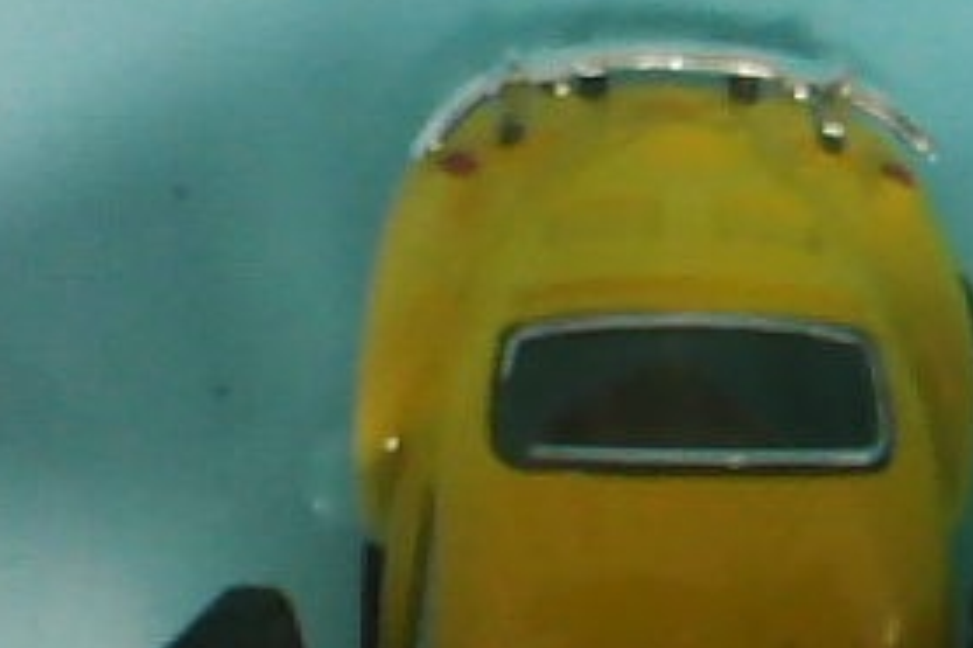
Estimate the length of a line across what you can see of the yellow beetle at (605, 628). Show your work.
Physical size ≈ 3.8 cm
Endpoints: (370, 623), (951, 637)
Size in pixels = √((951 - 370)² + (637 - 623)²) = 581 px
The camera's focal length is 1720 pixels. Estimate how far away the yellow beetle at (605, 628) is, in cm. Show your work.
Depth = focal length × physical size / size in pixels = 1720 × 3.8 / 581 = 11.2 cm
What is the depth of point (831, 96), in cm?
13.5
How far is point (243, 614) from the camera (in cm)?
10.4
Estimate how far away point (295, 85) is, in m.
0.138
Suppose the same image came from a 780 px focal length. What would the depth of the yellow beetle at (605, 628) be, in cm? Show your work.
Depth = focal length × physical size / size in pixels = 780 × 3.8 / 581 = 5.1 cm
